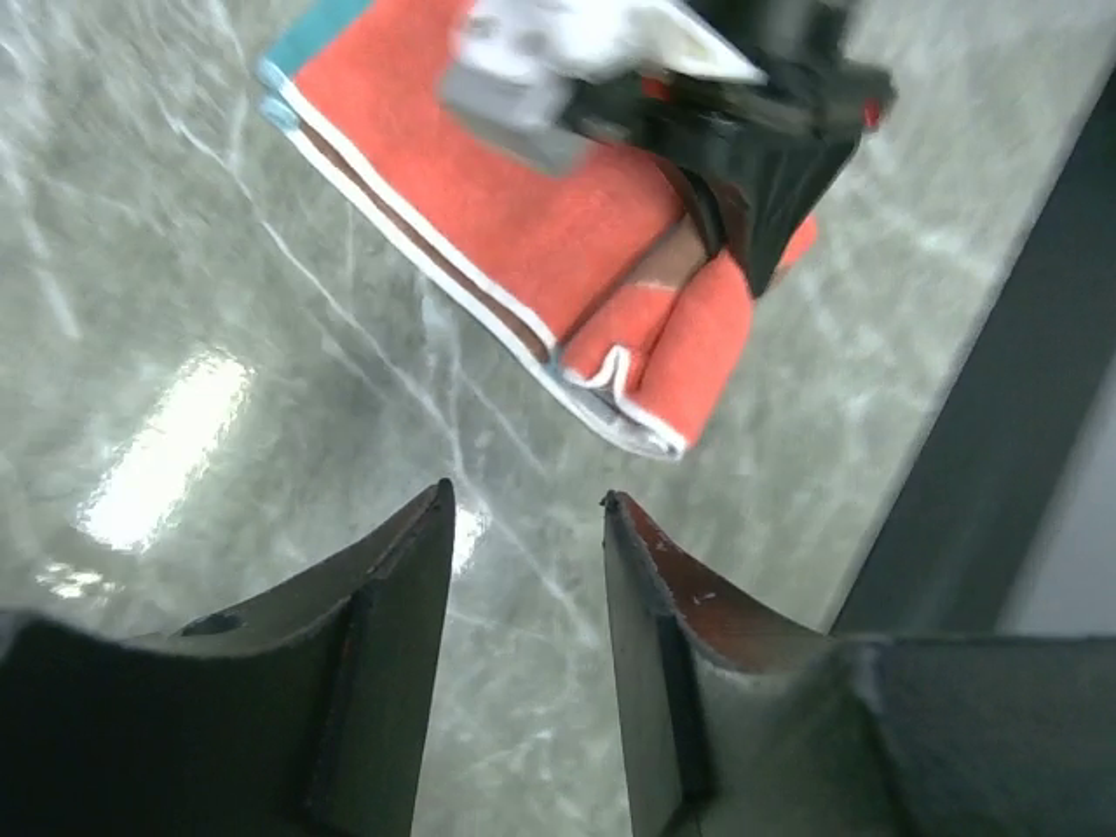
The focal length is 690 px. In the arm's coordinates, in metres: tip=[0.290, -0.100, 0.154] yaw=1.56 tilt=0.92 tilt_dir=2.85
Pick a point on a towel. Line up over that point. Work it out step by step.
Towel: pixel (558, 227)
Going straight down, the gripper lands at: (425, 460)
Error right in the picture: about 0.055 m
Error up in the picture: about 0.100 m
Picture right, in the arm's axes = (cos(yaw), sin(yaw)) = (cos(1.56), sin(1.56)) = (0.011, 1.000)
Picture up, in the arm's axes = (-sin(yaw), cos(yaw)) = (-1.000, 0.011)
Move = error right * picture right + error up * picture up = 0.055 * (0.011, 1.000) + 0.100 * (-1.000, 0.011) = (-0.099, 0.056) m
New position = tip + move = (0.290, -0.100) + (-0.099, 0.056) = (0.191, -0.044) m
Length of the move = sqrt((-0.099)^2 + 0.056^2) = 0.114 m
Lined up before the move (within 0.02 m)? 0.114 >= 0.02, so no
